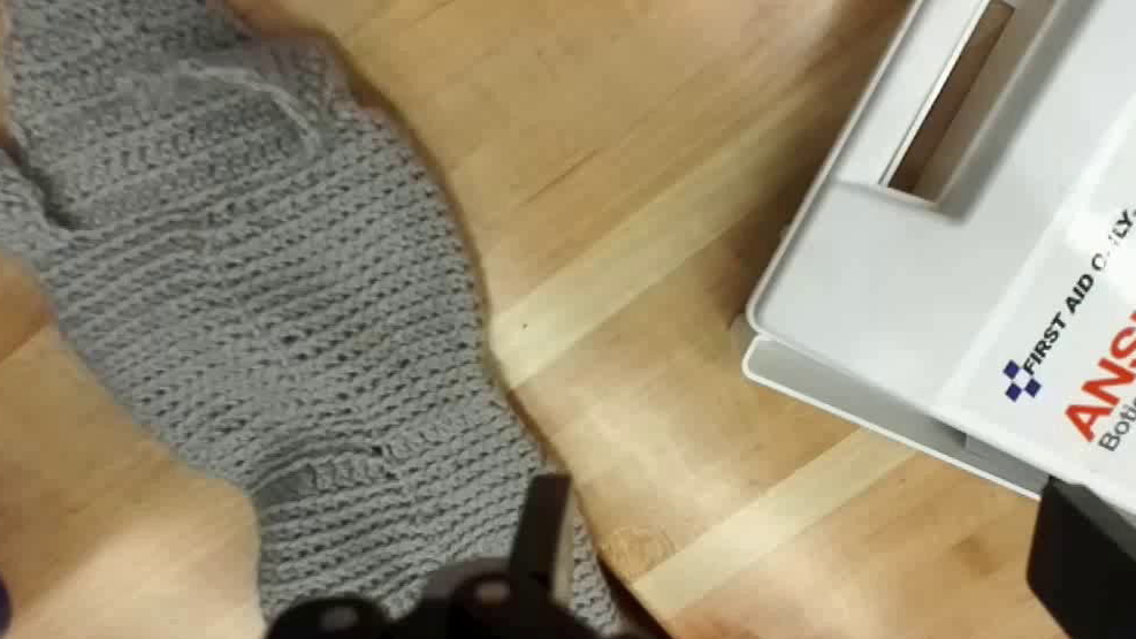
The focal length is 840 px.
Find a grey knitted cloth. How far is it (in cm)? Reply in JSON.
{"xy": [215, 205], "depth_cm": 29.7}
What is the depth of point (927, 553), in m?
0.394
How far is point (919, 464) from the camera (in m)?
0.377
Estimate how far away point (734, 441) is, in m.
0.364
